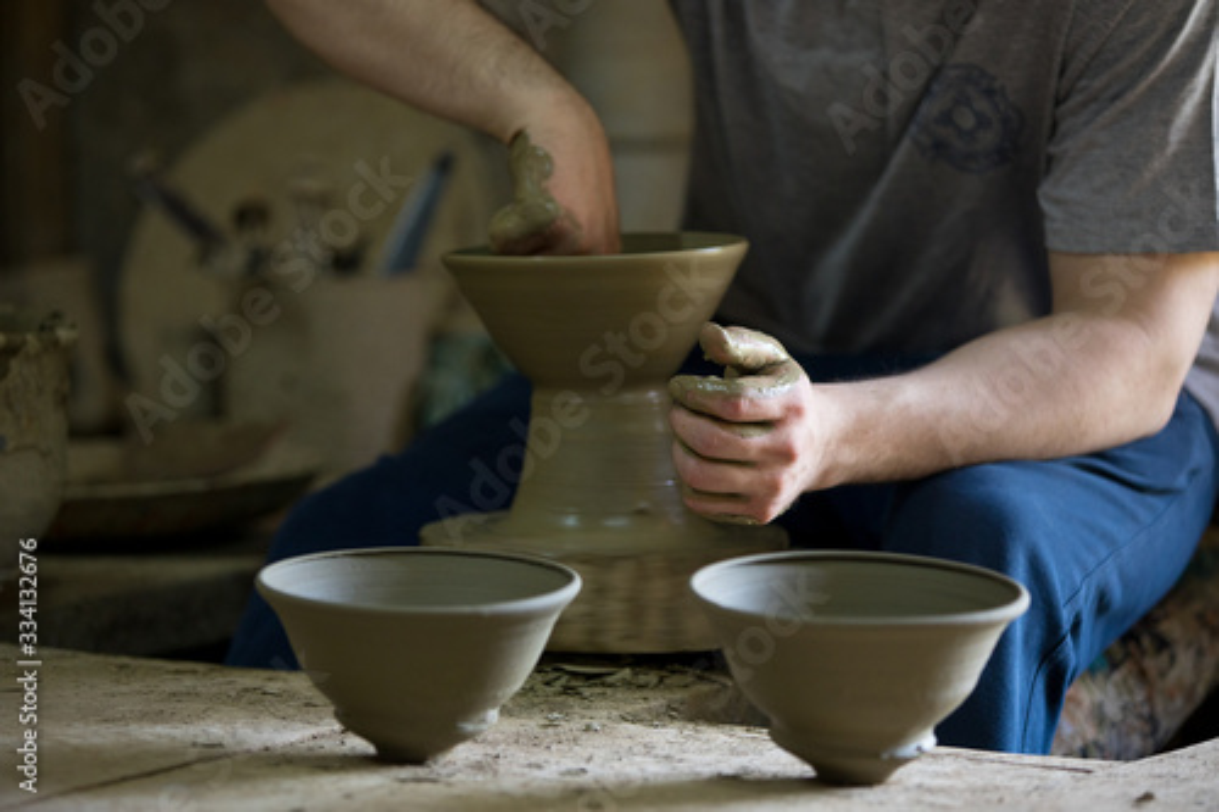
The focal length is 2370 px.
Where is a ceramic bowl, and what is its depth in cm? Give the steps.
Position in the image: (856, 649)
Edges: (722, 644), (991, 652)
Apparent size = √((991 - 722)² + (652 - 644)²) = 269 px
Actual size ≈ 13.5 cm
Distance = focal length · actual size / apparent size = 2370 · 13.5 / 269 = 118.9 cm
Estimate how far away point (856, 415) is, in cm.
146.3
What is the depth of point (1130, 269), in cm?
158.1
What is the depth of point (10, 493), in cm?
158.2
